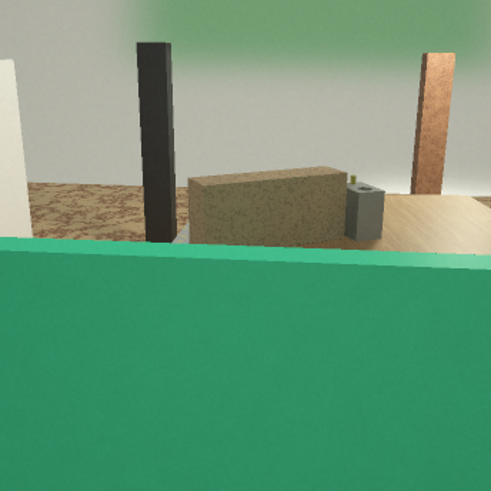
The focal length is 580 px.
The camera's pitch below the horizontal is 18 degrees.
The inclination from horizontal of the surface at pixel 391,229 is 0 degrees.
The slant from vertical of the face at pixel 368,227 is 0 degrees.
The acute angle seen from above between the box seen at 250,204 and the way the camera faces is 64 degrees.
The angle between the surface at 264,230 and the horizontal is 90 degrees.
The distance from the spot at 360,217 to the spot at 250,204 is 7 inches.
